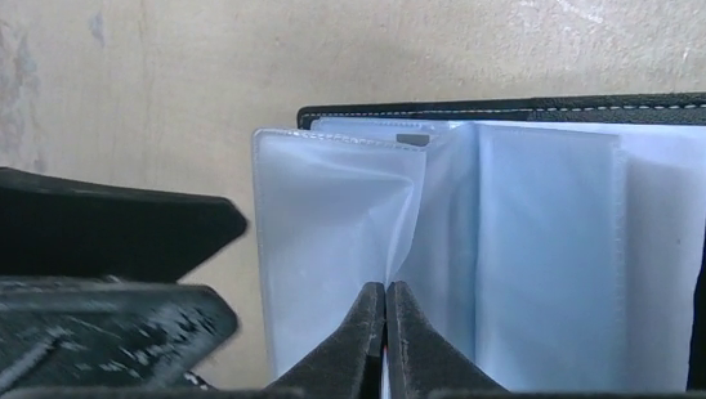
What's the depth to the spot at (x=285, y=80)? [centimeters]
Looks like 21.7 cm.
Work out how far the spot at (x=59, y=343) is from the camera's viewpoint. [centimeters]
The depth is 11.1 cm.
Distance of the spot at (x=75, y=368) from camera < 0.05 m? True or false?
False
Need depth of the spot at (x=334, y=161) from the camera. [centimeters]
Roughly 14.6 cm from the viewpoint.
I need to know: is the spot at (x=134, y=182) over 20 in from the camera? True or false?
False
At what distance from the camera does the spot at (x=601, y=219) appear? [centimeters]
Roughly 12.8 cm from the viewpoint.
